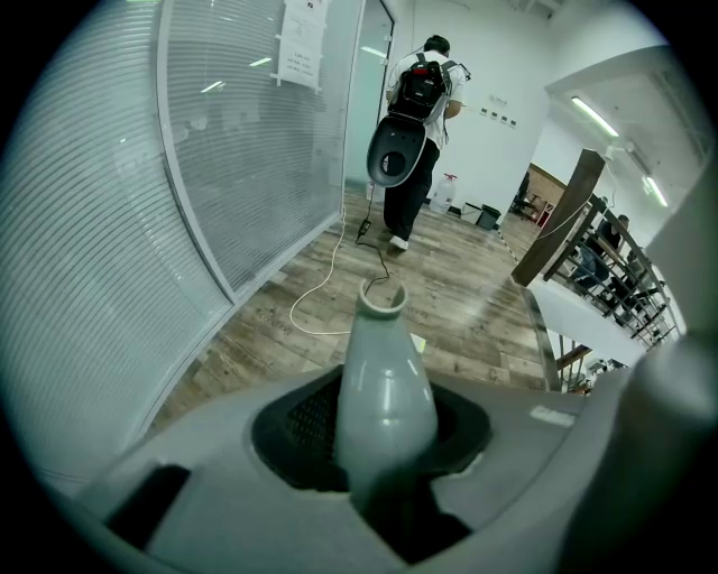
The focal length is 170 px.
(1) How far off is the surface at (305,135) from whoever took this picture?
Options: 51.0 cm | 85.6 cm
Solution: 85.6 cm
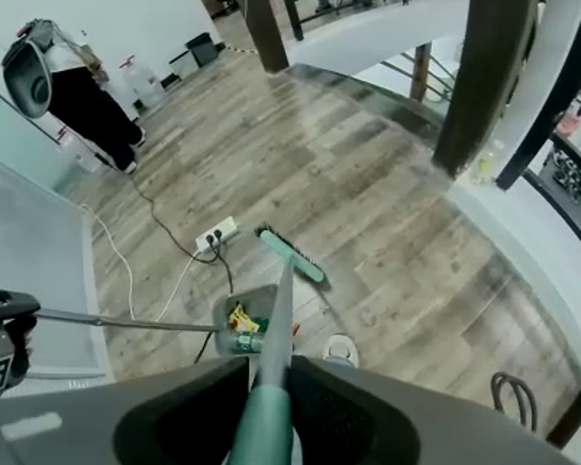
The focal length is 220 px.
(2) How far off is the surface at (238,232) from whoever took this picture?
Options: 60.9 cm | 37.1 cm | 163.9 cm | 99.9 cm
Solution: 99.9 cm
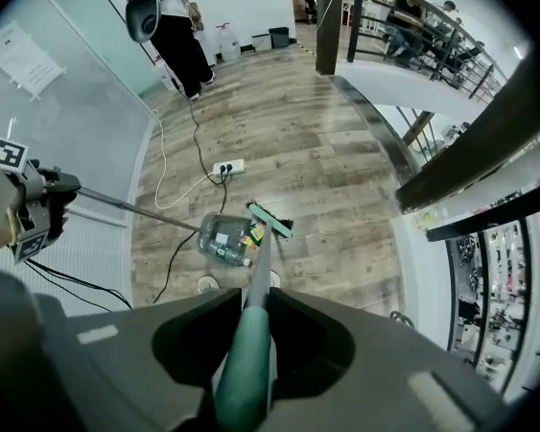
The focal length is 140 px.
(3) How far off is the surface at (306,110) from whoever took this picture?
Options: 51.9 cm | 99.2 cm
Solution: 99.2 cm
